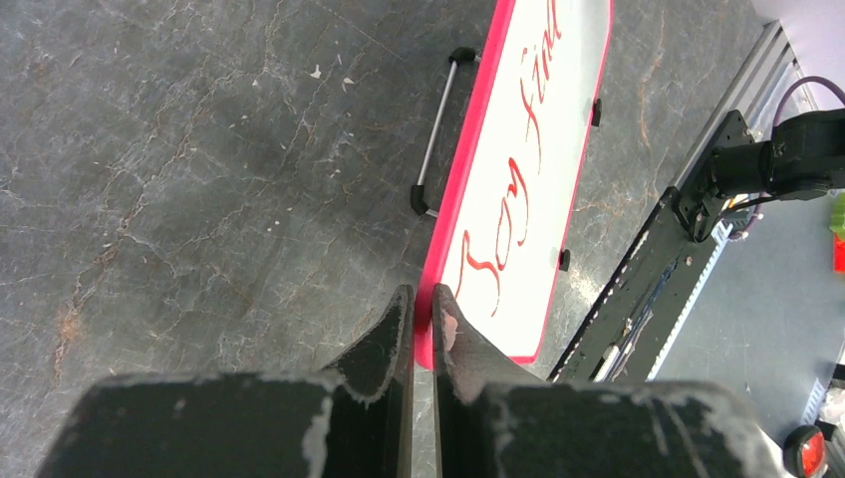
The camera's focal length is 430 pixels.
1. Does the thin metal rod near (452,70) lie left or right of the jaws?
right
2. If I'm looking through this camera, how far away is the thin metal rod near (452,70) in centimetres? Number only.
38.0
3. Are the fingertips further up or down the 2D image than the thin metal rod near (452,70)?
down
